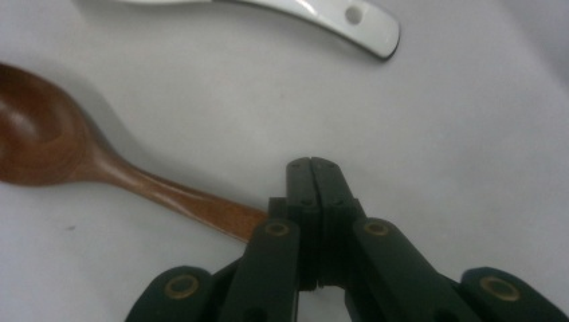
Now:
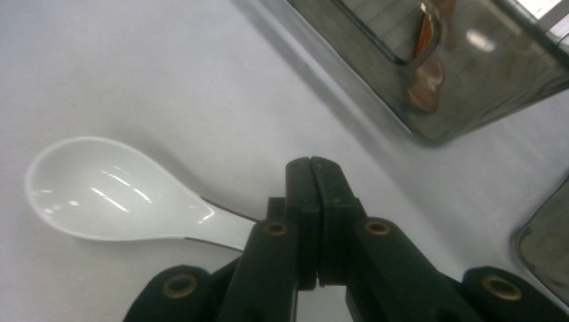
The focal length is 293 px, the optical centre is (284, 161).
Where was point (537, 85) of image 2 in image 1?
moved
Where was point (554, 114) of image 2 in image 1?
out of view
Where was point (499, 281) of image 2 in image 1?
on the gripper
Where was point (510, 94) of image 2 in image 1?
moved
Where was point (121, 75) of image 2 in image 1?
out of view
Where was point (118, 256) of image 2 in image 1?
[135, 39]
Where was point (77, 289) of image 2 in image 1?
[91, 74]
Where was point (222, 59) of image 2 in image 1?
out of view
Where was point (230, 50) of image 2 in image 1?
out of view
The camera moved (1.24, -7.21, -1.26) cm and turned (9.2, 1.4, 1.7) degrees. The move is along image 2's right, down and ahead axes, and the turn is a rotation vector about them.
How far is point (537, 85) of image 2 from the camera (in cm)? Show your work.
Same point in image 1: it moved, so can't triangulate
Depth by eye ≈ 7.5 cm
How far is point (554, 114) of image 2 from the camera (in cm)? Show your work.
Same point in image 1: out of view, so can't triangulate
Depth by eye ≈ 14.2 cm
